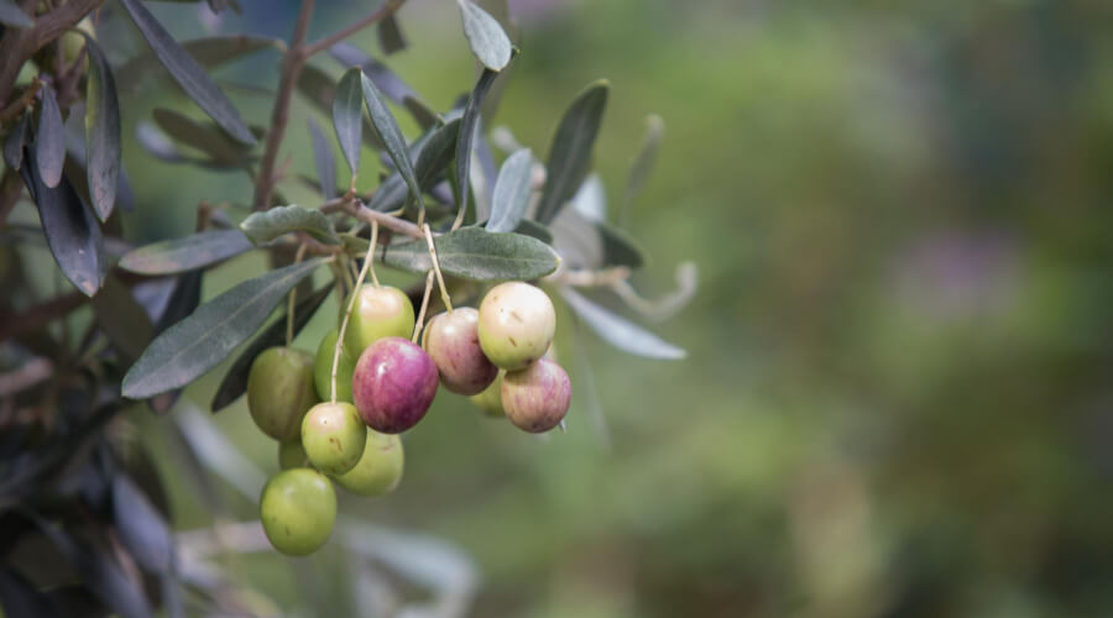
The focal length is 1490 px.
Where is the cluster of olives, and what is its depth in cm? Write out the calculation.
Position in the image: (393, 396)
Opposite edges: (260, 499), (554, 312)
Span in the image = √((554 - 260)² + (499 - 312)²) = 348 px
Real span ≈ 7.6 cm
Depth = focal length × real span / span in the image = 1490 × 7.6 / 348 = 32.5 cm
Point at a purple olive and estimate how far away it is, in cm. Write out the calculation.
Position in the image: (393, 385)
Opposite edges: (385, 433), (401, 338)
Span in the image = √((401 - 385)² + (433 - 338)²) = 96 px
Real span ≈ 2.0 cm
Depth = focal length × real span / span in the image = 1490 × 2.0 / 96 = 31.0 cm
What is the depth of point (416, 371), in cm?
31.0
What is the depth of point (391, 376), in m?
0.309
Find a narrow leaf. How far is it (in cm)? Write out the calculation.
Position in the image: (212, 333)
Opposite edges: (125, 394), (320, 258)
Span in the image = √((320 - 125)² + (394 - 258)²) = 238 px
Real span ≈ 5.3 cm
Depth = focal length × real span / span in the image = 1490 × 5.3 / 238 = 33.2 cm
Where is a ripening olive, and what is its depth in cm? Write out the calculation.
Position in the image: (281, 391)
Opposite edges: (278, 440), (283, 347)
Span in the image = √((283 - 278)² + (440 - 347)²) = 93 px
Real span ≈ 2.2 cm
Depth = focal length × real span / span in the image = 1490 × 2.2 / 93 = 35.2 cm
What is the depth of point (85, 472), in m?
0.449
